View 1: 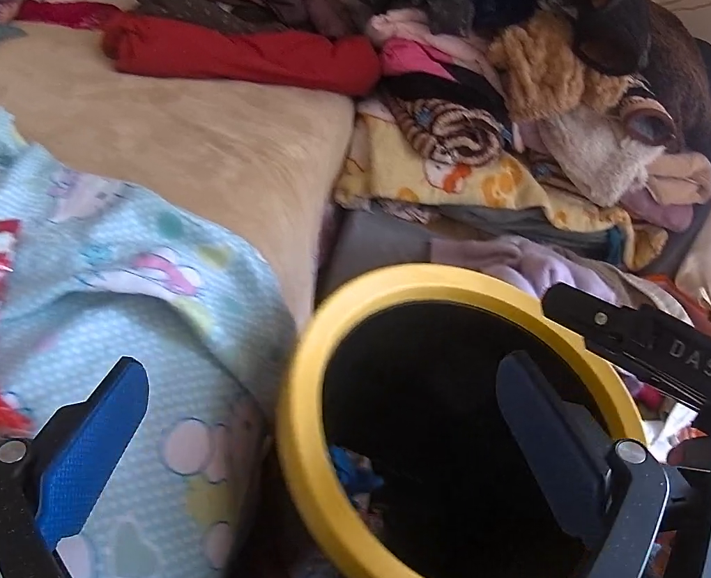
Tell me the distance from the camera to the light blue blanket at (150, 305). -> The distance from the camera to the light blue blanket at (150, 305) is 0.247 metres.
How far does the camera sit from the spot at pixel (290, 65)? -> The distance between the lens and the spot at pixel (290, 65) is 0.687 metres.
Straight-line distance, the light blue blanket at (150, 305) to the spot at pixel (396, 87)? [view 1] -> Straight-line distance, the light blue blanket at (150, 305) to the spot at pixel (396, 87): 0.729 metres.
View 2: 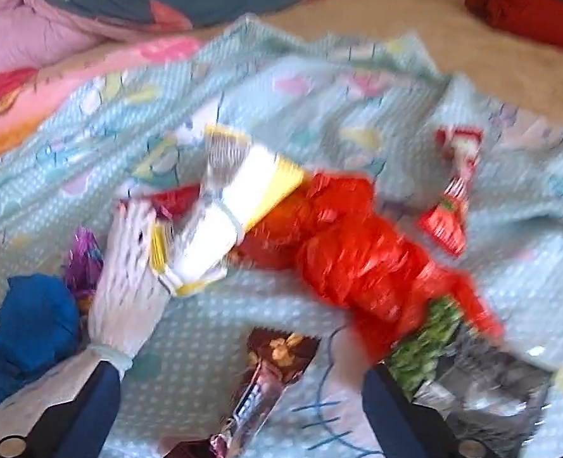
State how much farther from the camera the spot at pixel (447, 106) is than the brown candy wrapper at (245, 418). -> Behind the brown candy wrapper at (245, 418), at a greater camera distance, sits the spot at pixel (447, 106), by 0.152 metres.
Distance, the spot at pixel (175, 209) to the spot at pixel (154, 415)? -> The spot at pixel (175, 209) and the spot at pixel (154, 415) are 0.118 metres apart.
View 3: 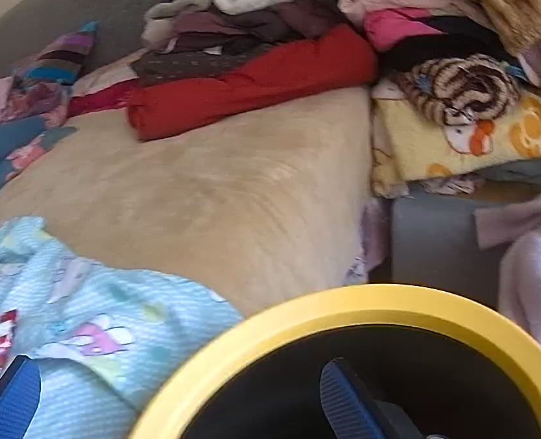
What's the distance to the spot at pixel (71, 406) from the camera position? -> Seen from the camera, the spot at pixel (71, 406) lies at a depth of 0.260 metres.
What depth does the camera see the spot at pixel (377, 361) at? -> The depth of the spot at pixel (377, 361) is 0.272 metres.
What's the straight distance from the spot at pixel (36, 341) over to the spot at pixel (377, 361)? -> The spot at pixel (36, 341) and the spot at pixel (377, 361) sit about 0.298 metres from each other.
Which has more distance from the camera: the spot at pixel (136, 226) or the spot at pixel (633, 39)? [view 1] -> In terms of distance to the camera, between the spot at pixel (633, 39) and the spot at pixel (136, 226) the larger belongs to the spot at pixel (633, 39).
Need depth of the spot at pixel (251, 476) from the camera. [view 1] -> Relative to the camera, the spot at pixel (251, 476) sits at a depth of 0.244 metres.
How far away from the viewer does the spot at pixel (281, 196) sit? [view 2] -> The distance between the lens and the spot at pixel (281, 196) is 0.208 metres.
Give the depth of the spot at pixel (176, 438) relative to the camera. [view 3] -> The distance from the camera to the spot at pixel (176, 438) is 0.214 metres.
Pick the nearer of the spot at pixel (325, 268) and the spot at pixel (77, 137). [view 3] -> Of the spot at pixel (77, 137) and the spot at pixel (325, 268), the one nearer the lens is the spot at pixel (325, 268).
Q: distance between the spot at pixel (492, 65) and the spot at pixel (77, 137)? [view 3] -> The distance of the spot at pixel (492, 65) from the spot at pixel (77, 137) is about 1.018 metres.
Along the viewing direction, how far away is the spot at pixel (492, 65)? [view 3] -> Relative to the camera, the spot at pixel (492, 65) sits at a depth of 0.562 metres.
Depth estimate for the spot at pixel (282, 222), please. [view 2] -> In camera coordinates, the spot at pixel (282, 222) has a depth of 0.200 metres.
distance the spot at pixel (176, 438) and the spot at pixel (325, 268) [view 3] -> A straight line from the spot at pixel (176, 438) to the spot at pixel (325, 268) would be 0.366 metres long.
